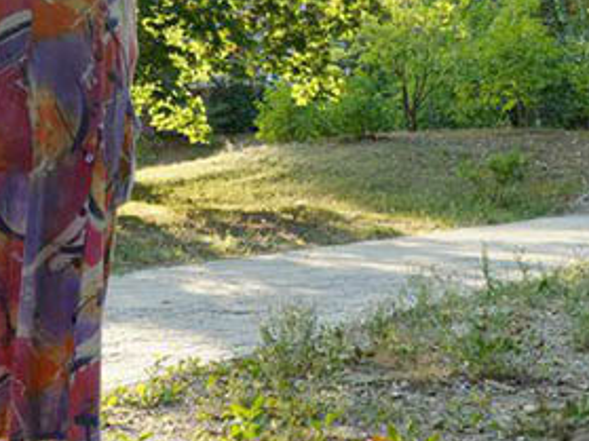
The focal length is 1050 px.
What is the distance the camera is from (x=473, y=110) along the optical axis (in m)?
29.3

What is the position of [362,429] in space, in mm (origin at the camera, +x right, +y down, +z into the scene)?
(295, 882, 4527)

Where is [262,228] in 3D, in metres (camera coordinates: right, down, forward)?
(-0.43, 0.11, 15.24)

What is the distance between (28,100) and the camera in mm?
3598

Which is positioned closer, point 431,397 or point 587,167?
point 431,397

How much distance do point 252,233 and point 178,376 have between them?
914 cm

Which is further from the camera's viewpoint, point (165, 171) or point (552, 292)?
point (165, 171)

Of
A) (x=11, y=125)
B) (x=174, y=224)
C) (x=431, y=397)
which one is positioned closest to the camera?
(x=11, y=125)

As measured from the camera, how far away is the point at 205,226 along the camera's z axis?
15.2 m

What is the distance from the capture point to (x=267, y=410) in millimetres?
4821

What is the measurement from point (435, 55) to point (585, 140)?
5.12 metres

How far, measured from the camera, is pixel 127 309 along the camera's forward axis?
8.73 meters

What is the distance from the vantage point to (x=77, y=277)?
12.3 feet

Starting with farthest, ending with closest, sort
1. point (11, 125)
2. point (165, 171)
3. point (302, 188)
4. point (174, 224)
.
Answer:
point (165, 171) → point (302, 188) → point (174, 224) → point (11, 125)

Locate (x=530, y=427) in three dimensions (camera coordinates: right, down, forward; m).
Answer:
(0.99, 0.87, 4.38)

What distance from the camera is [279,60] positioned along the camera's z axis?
1715 cm

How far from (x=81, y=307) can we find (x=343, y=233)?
445 inches

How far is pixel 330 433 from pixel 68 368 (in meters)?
1.19

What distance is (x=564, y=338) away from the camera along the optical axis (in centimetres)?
611

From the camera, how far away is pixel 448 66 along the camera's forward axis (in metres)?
27.3

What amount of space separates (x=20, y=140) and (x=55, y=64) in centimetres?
28

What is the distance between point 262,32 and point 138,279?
7233 millimetres

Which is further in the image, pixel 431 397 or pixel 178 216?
pixel 178 216
